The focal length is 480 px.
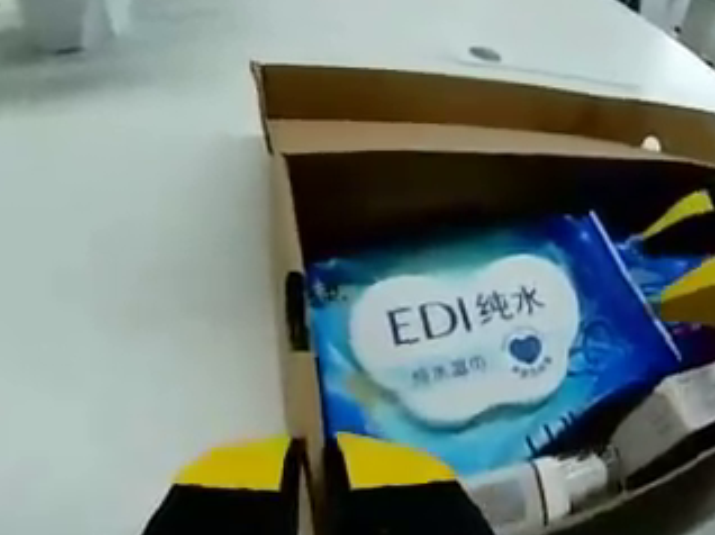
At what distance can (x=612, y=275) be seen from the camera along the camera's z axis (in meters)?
0.210

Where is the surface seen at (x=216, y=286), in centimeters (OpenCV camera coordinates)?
(-7.5, 1.1, 24.9)

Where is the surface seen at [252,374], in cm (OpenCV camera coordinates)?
(-4.9, 5.1, 22.0)

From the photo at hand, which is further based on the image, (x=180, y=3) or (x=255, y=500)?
(x=180, y=3)

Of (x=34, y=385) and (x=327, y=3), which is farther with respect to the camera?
(x=327, y=3)

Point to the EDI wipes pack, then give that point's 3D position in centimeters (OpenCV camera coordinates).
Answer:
(471,333), at (5.1, 3.0, 20.7)

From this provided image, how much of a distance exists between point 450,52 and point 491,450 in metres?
0.454

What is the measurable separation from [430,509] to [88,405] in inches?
7.17

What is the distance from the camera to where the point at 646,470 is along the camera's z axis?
6.37 inches

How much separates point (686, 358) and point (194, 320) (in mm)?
247

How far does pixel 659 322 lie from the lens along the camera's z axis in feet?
0.631

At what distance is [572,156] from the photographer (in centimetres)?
21.7

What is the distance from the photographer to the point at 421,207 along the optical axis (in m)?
0.220

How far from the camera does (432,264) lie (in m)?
0.227

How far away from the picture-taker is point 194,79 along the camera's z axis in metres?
0.392

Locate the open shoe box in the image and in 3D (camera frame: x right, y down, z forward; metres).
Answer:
[482,120], at (0.102, -0.116, 0.360)

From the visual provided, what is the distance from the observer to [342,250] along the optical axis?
0.745ft

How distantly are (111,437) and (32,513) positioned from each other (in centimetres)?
5.5

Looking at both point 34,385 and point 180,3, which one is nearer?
point 34,385
